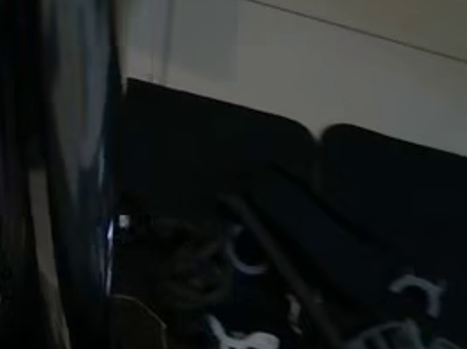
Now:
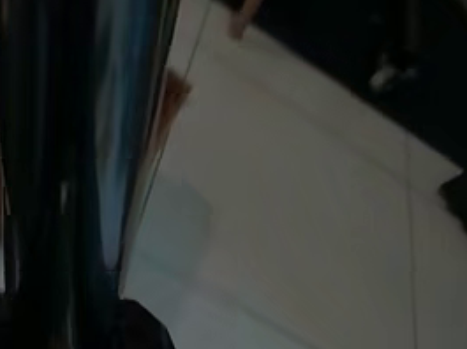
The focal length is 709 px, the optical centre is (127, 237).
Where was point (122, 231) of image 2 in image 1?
on the gripper
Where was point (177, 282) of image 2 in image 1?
[231, 6]
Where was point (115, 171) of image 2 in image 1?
on the gripper
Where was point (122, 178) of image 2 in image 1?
on the gripper
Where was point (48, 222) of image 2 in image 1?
on the gripper
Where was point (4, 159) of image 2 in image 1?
on the gripper
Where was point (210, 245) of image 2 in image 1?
out of view
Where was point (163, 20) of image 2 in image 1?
on the gripper
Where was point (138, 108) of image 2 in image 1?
on the gripper
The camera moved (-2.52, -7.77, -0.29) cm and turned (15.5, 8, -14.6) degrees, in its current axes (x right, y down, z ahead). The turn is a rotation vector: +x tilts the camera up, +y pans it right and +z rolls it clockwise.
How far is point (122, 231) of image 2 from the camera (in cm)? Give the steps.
Same point in image 1: it moves with the camera, so can't triangulate
Estimated depth ≈ 7.6 cm
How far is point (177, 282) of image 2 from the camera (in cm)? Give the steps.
Same point in image 1: (231, 6)
Lens distortion: small
With the camera's turn undone = (231, 6) rotated by (-15.5, -8, 14.6) degrees = (157, 225)
Parallax in y = 225 - 282 = -57 px
Pixels from centre = 225 - 237 = -12 px
Depth = (focal length * move down - pixels from centre * move ahead) / parallax = (709 * (-7.77) - (-12) * (-0.29)) / (-57) = (-5508.93 - 3.48) / (-57) = -5512.41 / (-57) = 96.7 cm
